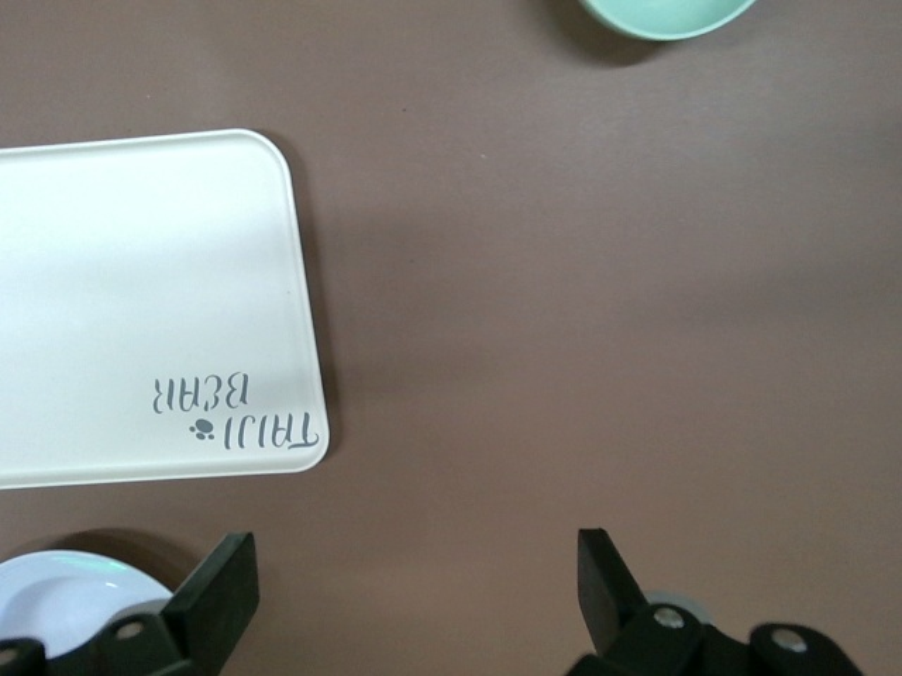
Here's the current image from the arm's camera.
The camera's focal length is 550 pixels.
1. How far is the tray near (x=158, y=345) beyond where the jaws currently end, along the gripper axis?
(A) 10.8 inches
(B) 18.3 inches
(C) 31.2 inches
(D) 6.3 inches
A
2. how about the tray near (x=158, y=345), up or down from the gripper's centerline in the gripper cam?
(A) up
(B) down
A
3. Lateral offset, tool tip to the tray near (x=158, y=345)?
(A) left 8.7 inches
(B) right 8.7 inches
A
